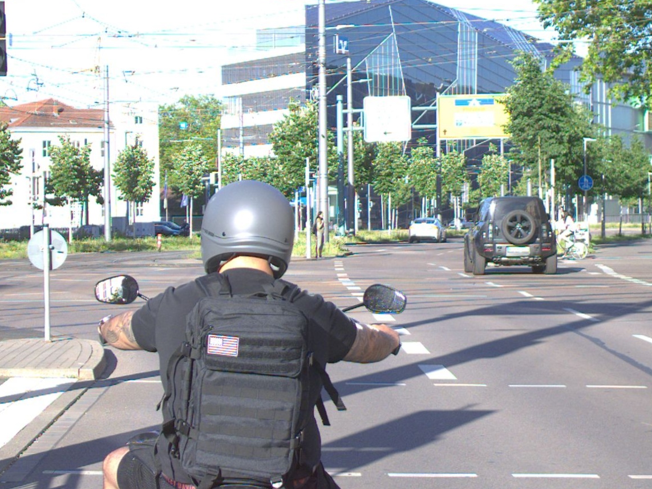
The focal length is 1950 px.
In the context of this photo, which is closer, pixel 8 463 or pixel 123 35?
pixel 8 463

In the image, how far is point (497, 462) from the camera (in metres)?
12.1

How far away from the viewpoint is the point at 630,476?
37.4 feet

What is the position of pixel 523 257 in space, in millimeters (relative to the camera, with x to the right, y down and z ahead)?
(4681, 308, 46501)

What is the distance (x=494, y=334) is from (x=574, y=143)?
5189 centimetres

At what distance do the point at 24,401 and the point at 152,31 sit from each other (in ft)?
90.8

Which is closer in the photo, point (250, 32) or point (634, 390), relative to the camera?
point (634, 390)

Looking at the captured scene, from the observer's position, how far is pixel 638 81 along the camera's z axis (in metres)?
68.0

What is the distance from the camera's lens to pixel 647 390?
17.1m

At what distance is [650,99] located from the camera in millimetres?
69921

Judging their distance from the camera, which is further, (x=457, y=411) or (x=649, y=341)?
(x=649, y=341)

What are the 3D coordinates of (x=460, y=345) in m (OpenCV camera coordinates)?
(1.48, 1.11, 21.70)

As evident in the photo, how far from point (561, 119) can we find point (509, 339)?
52.5m

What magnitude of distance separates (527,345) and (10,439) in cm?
1001

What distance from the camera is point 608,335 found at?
23.8 metres

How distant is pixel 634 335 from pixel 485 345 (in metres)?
2.88

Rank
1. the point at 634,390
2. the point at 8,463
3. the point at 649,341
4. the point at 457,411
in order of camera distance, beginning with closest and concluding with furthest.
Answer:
1. the point at 8,463
2. the point at 457,411
3. the point at 634,390
4. the point at 649,341

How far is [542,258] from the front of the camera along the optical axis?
153 ft

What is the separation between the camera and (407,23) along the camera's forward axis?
4337cm

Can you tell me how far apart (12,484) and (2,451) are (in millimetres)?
1369

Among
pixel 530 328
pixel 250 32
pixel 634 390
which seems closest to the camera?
pixel 634 390

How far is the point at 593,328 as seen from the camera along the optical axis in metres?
24.9

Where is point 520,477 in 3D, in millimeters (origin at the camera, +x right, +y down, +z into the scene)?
(1123, 1332, 11293)
